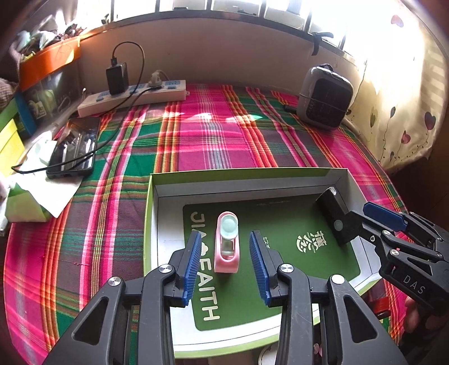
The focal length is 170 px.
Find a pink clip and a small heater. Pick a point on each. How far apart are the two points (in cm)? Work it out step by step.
Pink clip: at (226, 260), depth ≈ 12.2 cm
Small heater: at (326, 93), depth ≈ 26.2 cm
Difference in the image plane ≈ 32.2 cm
Depth difference = 26.2 − 12.2 = 14.0 cm
Straight-line distance = √(difference in the image plane² + depth difference²) = √(32.2² + 14.0²) = 35.1 cm
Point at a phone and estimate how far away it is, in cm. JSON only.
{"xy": [83, 131], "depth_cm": 20.7}
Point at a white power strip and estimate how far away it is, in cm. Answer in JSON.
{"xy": [173, 90], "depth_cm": 29.4}
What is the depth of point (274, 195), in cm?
19.0
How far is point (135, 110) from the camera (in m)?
0.281
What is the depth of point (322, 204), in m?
0.183
